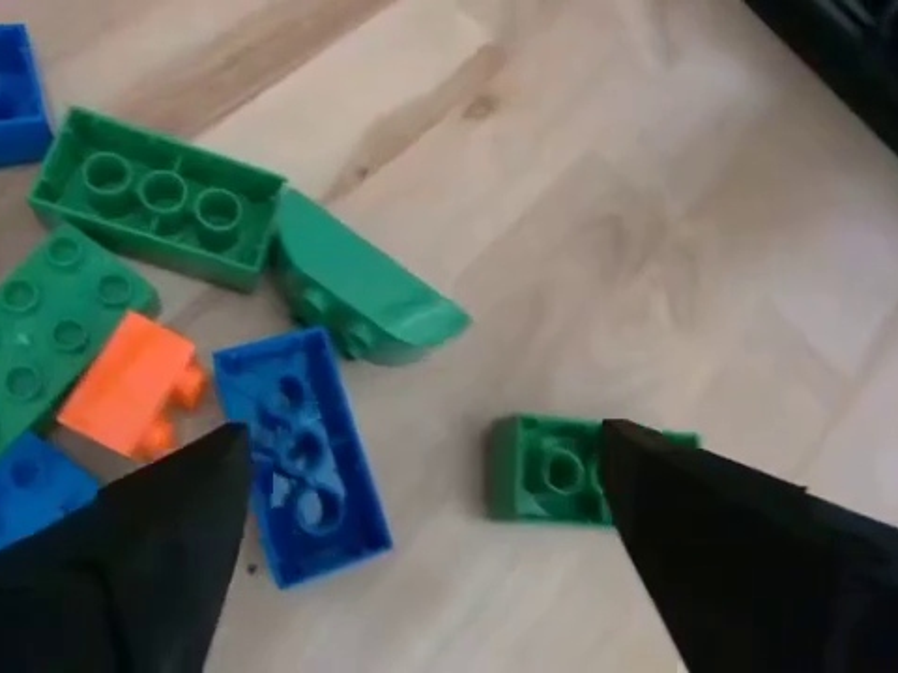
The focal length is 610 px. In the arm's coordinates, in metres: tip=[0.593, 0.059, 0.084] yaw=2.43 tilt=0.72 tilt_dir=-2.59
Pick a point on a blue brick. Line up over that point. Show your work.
Blue brick: at (315, 498)
Going straight down, the gripper lands at: (350, 471)
Gap right in the image ≈ -0.008 m
Gap up in the image ≈ -0.007 m
Image right, in the arm's axes = (cos(yaw), sin(yaw)) = (cos(2.43), sin(2.43)) = (-0.757, 0.653)
Image up, in the arm's axes = (-sin(yaw), cos(yaw)) = (-0.653, -0.757)
Move = gap right × image right + gap up × image up = -0.008 × (-0.757, 0.653) + (-0.007) × (-0.653, -0.757) = (0.011, 0.000) m
New position = tip + move = (0.593, 0.059) + (0.011, 0.000) = (0.604, 0.059) m
Distance to move = √(0.011² + 0.000²) = 0.011 m
Lined up to begin with (within 0.02 m)? 0.011 < 0.02, so yes
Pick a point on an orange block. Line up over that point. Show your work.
Orange block: at (144, 374)
Going straight down, the gripper lands at: (350, 471)
Gap right in the image ≈ -0.053 m
Gap up in the image ≈ 0.020 m
Image right, in the arm's axes = (cos(yaw), sin(yaw)) = (cos(2.43), sin(2.43)) = (-0.757, 0.653)
Image up, in the arm's axes = (-sin(yaw), cos(yaw)) = (-0.653, -0.757)
Move = gap right × image right + gap up × image up = -0.053 × (-0.757, 0.653) + 0.020 × (-0.653, -0.757) = (0.027, -0.050) m
New position = tip + move = (0.593, 0.059) + (0.027, -0.050) = (0.620, 0.009) m
Distance to move = √(0.027² + (-0.050)²) = 0.057 m
Lined up to begin with (within 0.02 m)? 0.057 ≥ 0.02, so no
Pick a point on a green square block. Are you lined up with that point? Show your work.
Green square block: at (173, 204)
Going straight down, the gripper lands at: (350, 471)
Gap right in the image ≈ -0.053 m
Gap up in the image ≈ 0.075 m
Image right, in the arm's axes = (cos(yaw), sin(yaw)) = (cos(2.43), sin(2.43)) = (-0.757, 0.653)
Image up, in the arm's axes = (-sin(yaw), cos(yaw)) = (-0.653, -0.757)
Move = gap right × image right + gap up × image up = -0.053 × (-0.757, 0.653) + 0.075 × (-0.653, -0.757) = (-0.009, -0.091) m
New position = tip + move = (0.593, 0.059) + (-0.009, -0.091) = (0.584, -0.032) m
Distance to move = √((-0.009)² + (-0.091)²) = 0.091 m
Lined up (within 0.02 m)? 0.091 ≥ 0.02, so no
